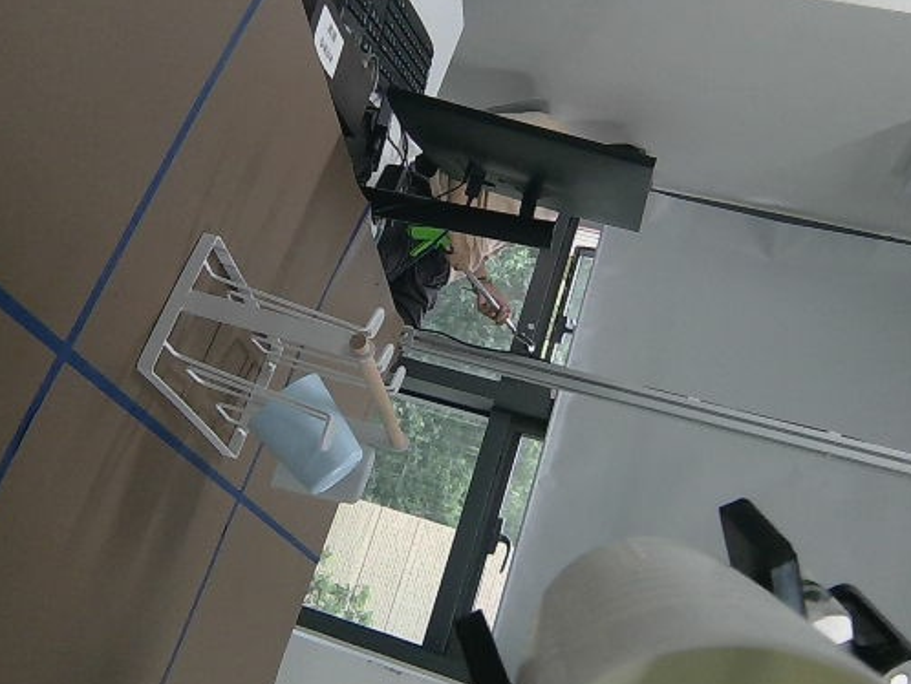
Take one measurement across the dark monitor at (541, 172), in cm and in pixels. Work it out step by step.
True span ≈ 30.6 cm
Edge pixels: (416, 142), (645, 198)
Apparent span = √((645 − 416)² + (198 − 142)²) = 236 px
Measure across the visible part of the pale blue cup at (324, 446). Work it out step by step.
True span ≈ 8.2 cm
Edge pixels: (285, 402), (348, 473)
Apparent span = √((348 − 285)² + (473 − 402)²) = 95 px
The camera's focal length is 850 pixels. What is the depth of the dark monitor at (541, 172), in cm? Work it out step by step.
Distance from the camera = focal length × true span / apparent span = 850 × 30.6 / 236 = 110.2 cm
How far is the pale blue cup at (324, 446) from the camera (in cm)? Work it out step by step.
Distance from the camera = focal length × true span / apparent span = 850 × 8.2 / 95 = 73.4 cm
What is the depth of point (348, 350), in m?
0.652
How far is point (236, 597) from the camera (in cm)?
100.0
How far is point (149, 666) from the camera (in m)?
0.821
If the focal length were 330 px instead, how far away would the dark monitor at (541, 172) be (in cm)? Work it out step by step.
Distance from the camera = focal length × true span / apparent span = 330 × 30.6 / 236 = 42.8 cm
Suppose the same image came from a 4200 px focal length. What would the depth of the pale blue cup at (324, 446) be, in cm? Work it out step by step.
Distance from the camera = focal length × true span / apparent span = 4200 × 8.2 / 95 = 362.5 cm
